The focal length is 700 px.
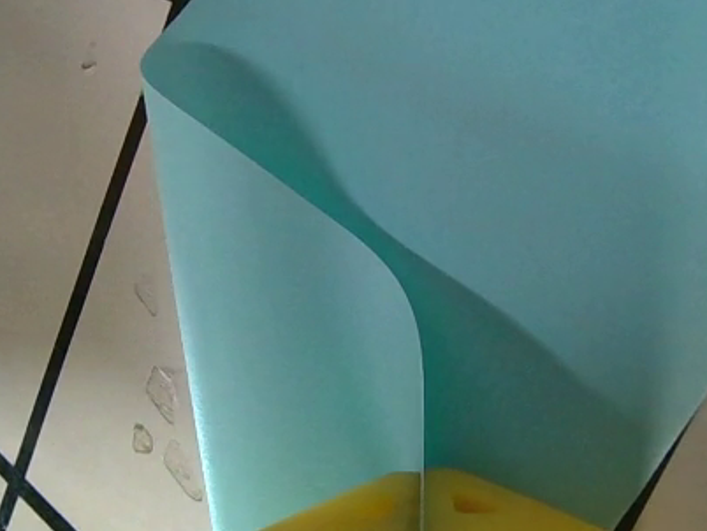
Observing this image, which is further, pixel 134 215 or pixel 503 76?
pixel 134 215

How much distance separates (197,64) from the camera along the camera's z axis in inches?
4.64

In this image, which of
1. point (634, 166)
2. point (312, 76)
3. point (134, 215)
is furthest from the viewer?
point (134, 215)

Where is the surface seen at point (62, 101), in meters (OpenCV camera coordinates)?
(-0.056, -0.032, 0.139)

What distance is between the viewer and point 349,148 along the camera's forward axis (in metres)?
0.102

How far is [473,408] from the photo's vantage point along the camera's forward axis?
0.091 meters

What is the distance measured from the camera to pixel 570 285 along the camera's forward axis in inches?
3.35

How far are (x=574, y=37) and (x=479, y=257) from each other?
3.1 cm

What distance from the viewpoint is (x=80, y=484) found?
13.4 centimetres

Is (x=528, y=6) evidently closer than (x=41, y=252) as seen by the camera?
Yes

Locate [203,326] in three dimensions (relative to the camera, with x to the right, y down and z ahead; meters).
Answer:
(-0.024, 0.010, 0.115)

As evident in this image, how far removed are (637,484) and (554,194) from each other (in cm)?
3.7

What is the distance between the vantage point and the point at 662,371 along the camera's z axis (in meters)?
0.080

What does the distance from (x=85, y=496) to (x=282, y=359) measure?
0.183 feet

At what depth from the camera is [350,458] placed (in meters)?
0.100

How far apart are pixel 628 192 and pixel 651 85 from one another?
0.013 meters

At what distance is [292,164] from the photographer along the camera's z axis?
107mm

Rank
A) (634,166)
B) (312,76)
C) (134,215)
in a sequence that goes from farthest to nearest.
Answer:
(134,215)
(312,76)
(634,166)

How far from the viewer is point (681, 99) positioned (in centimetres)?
7.9

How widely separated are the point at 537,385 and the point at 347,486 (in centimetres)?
3.2

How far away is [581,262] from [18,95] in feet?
0.393

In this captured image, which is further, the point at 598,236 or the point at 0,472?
the point at 0,472

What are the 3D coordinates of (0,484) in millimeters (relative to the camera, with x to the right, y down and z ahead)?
(-72, 45, 147)
